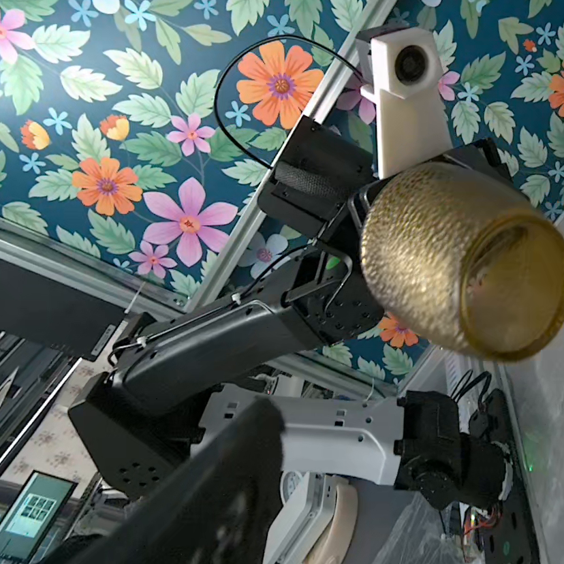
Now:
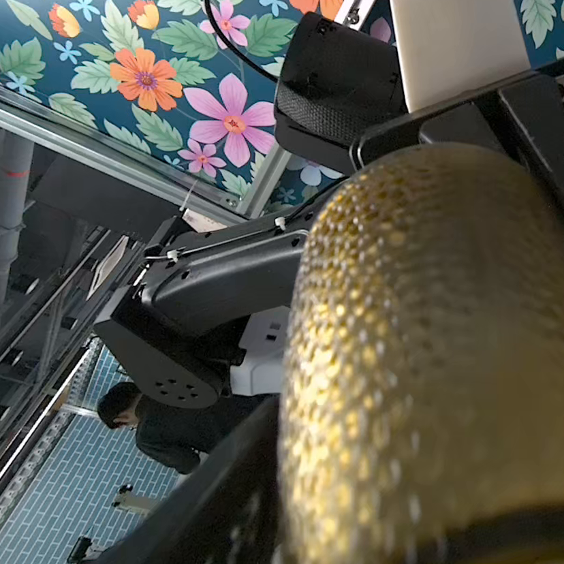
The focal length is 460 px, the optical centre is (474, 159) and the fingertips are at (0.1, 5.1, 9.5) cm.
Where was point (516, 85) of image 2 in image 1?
[452, 151]
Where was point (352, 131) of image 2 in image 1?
[321, 203]
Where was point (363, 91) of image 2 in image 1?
[338, 175]
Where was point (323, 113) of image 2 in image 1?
[313, 185]
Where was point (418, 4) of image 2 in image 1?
[396, 108]
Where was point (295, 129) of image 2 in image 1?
[284, 201]
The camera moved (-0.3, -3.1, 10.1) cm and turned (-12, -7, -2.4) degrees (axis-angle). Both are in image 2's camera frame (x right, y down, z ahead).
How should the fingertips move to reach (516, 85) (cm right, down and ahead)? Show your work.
In image 1: (452, 151)
Lens distortion: small, but non-square pixels can throw off triangulation
Depth by eye ≈ 14.7 cm
Right of the camera ≈ 1.4 cm
Down from the camera ≈ -2.2 cm
Offset = (right, down, depth) - fingertips = (1.4, -2.2, 14.7) - (0.1, 5.1, 9.5) = (1.3, -7.3, 5.2) cm
Between the fingers? no
